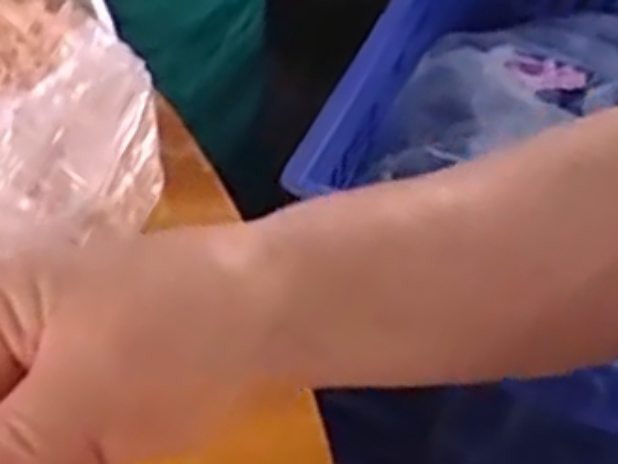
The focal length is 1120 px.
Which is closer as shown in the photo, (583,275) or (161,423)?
(161,423)

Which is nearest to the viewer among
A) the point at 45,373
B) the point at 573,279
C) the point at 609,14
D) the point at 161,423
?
the point at 45,373

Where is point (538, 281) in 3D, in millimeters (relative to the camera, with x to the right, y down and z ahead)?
(70, 15, 355)

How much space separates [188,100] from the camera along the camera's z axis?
3.778 ft

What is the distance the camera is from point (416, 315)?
0.337 metres

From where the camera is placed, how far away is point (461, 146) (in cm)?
117.1

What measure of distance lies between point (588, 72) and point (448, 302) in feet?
3.318

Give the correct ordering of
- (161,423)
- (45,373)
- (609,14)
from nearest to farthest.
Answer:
1. (45,373)
2. (161,423)
3. (609,14)

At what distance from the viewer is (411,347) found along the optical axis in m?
0.344

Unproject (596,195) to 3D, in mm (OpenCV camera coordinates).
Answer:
(89, -11, 362)

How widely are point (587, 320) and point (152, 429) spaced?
0.155 metres

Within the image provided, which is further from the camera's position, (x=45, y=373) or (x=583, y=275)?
(x=583, y=275)

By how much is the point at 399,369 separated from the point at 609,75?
3.140 feet

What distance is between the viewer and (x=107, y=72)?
45.7 centimetres

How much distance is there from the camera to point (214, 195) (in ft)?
1.603

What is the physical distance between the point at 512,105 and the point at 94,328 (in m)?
1.000

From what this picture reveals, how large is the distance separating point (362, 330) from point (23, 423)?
113 millimetres

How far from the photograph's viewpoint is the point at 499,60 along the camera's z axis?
4.185ft

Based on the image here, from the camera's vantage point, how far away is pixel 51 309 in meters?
0.268

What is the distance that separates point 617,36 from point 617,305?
1.030 meters

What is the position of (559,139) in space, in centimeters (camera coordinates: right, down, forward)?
(7.8, -2.9, 36.4)

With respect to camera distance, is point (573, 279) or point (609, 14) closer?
point (573, 279)

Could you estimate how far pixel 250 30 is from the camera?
3.976 ft
